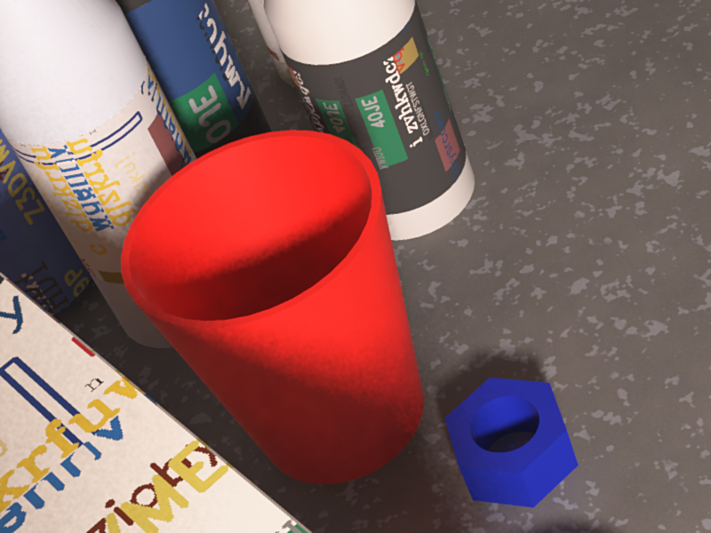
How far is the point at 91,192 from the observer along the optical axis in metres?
0.552

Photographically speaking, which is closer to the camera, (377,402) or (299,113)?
(377,402)

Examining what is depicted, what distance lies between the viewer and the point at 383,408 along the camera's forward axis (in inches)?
20.32

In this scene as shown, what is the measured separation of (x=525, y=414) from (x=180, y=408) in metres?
0.146

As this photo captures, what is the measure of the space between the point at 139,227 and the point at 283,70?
222 millimetres

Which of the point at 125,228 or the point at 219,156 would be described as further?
the point at 125,228

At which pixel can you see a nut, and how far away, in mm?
[500,419], 524 mm

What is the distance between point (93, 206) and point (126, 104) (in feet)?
0.143

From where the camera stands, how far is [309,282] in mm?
557

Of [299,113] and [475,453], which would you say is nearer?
[475,453]

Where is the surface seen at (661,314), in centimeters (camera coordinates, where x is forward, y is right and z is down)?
(54.7, 11.3, 1.8)

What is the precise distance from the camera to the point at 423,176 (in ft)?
1.953

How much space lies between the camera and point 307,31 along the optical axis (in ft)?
1.785

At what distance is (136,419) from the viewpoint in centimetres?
36.5

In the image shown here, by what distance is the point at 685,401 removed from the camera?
516 millimetres

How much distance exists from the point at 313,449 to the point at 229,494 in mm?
180

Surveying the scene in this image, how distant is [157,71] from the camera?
603 millimetres

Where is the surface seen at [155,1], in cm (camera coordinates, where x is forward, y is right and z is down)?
(58.5, -7.9, -10.5)
